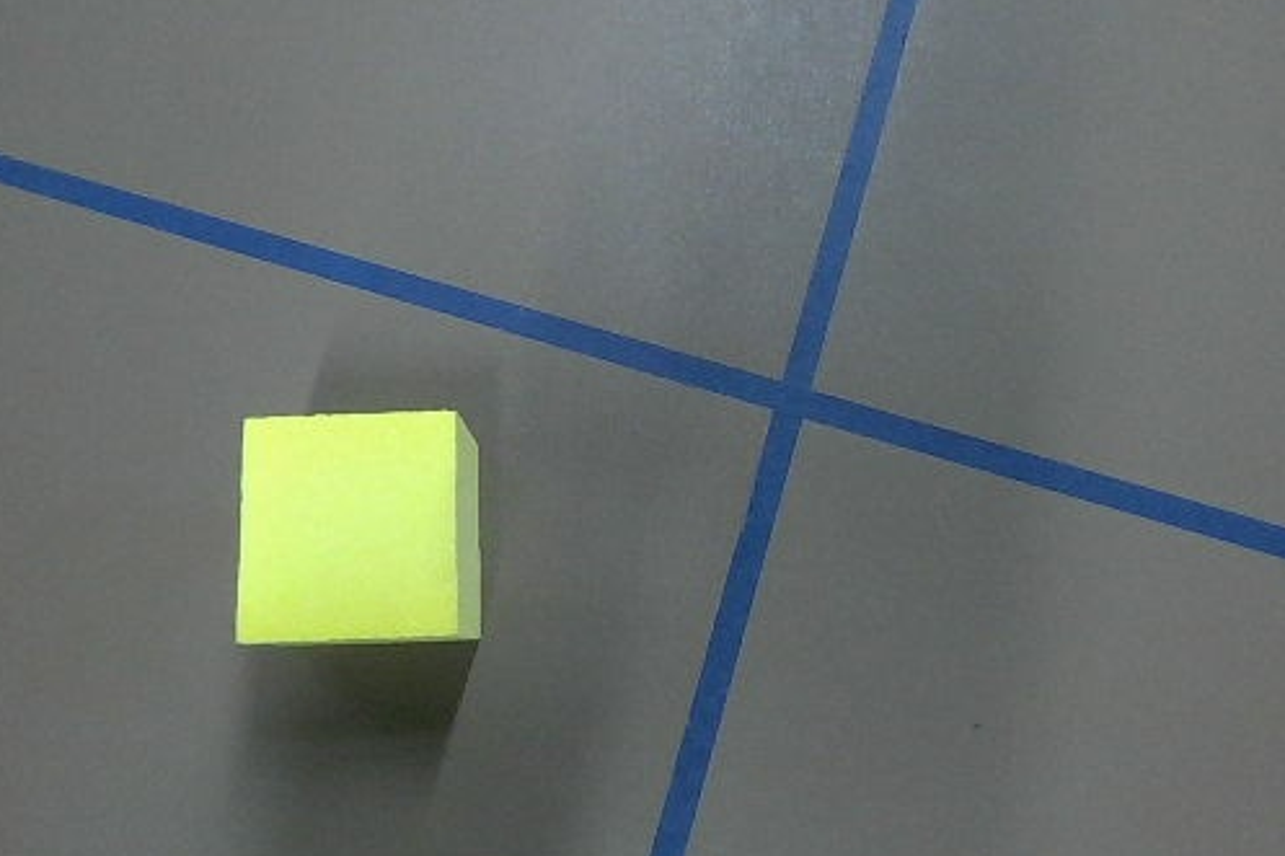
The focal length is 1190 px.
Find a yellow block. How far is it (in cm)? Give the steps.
Position in the image: (358, 505)
Opposite edges: (353, 416), (359, 641)
Span in the image = √((359 - 353)² + (641 - 416)²) = 225 px
Actual span ≈ 6.1 cm
Distance = focal length · actual span / span in the image = 1190 · 6.1 / 225 = 32.3 cm
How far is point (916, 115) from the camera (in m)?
0.421
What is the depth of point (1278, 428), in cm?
39.2
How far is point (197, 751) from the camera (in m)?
0.370
